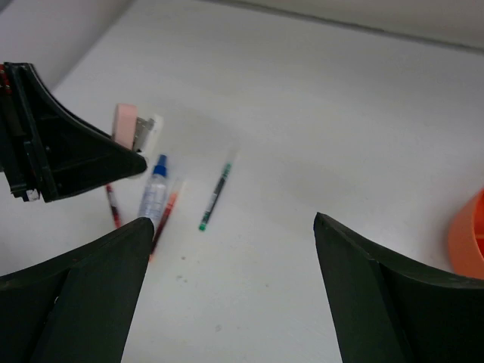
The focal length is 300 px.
[request] Is the tool center point of the end effector to the left of the bottle at pixel (x=153, y=200)?
[A] No
[B] Yes
[reply] A
[request] Quick check: is the blue spray cap at pixel (x=160, y=169) left or right of the hand in the frame?
[A] left
[B] right
[reply] A
